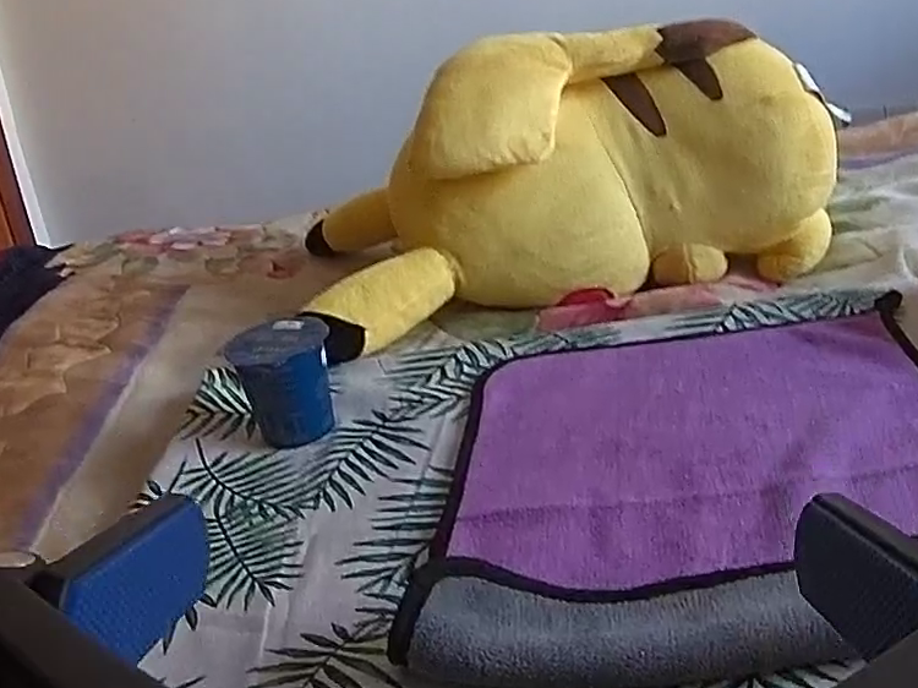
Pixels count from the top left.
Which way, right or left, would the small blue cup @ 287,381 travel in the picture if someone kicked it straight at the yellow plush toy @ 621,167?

Right

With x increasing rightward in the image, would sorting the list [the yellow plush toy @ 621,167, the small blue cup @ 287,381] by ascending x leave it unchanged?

No

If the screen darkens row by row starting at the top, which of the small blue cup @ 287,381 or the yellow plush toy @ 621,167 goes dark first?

The yellow plush toy

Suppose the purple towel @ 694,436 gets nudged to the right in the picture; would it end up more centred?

No

